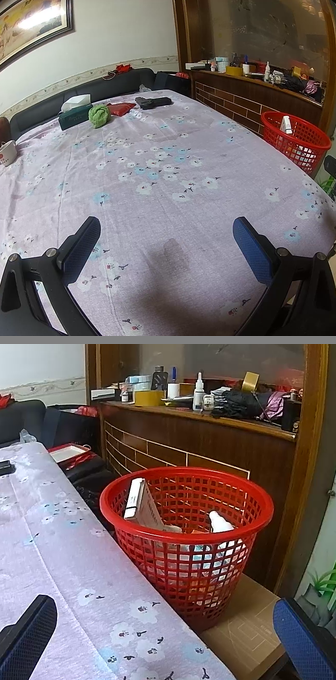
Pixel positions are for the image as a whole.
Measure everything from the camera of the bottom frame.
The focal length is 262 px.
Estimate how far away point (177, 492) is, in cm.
41.2
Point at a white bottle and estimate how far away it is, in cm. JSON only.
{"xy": [219, 522], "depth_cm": 37.6}
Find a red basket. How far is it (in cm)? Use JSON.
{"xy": [187, 538], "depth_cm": 23.1}
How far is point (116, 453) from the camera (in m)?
1.160
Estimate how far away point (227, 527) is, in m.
0.362
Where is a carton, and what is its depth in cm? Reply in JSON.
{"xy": [142, 505], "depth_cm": 27.5}
